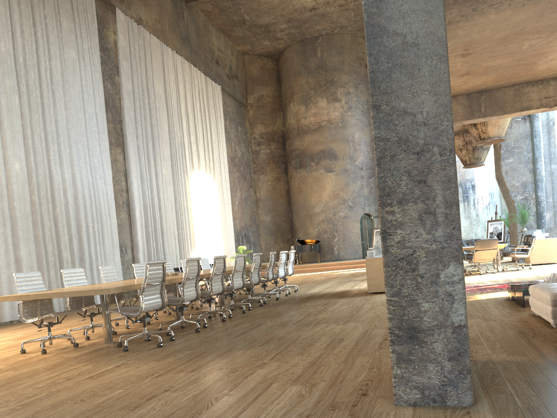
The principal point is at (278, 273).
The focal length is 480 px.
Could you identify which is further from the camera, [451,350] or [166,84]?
[166,84]

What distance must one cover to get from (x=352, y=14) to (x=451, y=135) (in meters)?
22.3

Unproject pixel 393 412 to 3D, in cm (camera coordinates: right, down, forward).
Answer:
(66, 80, 275)

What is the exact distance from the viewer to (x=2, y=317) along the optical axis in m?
9.64

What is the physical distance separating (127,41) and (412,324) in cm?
1502

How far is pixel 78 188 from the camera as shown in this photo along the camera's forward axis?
1206 cm

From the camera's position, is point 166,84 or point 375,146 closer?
point 375,146

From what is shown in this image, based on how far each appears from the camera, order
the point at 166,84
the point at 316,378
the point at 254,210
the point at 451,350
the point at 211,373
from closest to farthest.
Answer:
1. the point at 451,350
2. the point at 316,378
3. the point at 211,373
4. the point at 166,84
5. the point at 254,210

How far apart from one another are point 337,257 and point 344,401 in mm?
21376

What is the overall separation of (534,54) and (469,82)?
1278 millimetres

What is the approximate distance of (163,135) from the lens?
16309 mm

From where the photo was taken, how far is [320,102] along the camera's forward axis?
78.5ft

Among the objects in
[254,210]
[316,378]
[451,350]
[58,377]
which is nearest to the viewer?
[451,350]

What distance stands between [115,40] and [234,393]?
1414 cm

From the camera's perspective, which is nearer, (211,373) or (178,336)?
(211,373)

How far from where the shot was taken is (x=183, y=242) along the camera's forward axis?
55.8ft

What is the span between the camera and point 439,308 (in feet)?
9.06

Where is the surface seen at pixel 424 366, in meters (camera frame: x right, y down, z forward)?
(0.86, 0.54, 2.81)

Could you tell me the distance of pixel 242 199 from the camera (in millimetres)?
23545

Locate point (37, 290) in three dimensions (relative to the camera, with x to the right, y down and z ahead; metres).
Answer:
(-3.18, 0.23, 6.32)

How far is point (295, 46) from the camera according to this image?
79.9ft

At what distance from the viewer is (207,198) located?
19257 mm

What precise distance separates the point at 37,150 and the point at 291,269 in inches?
256
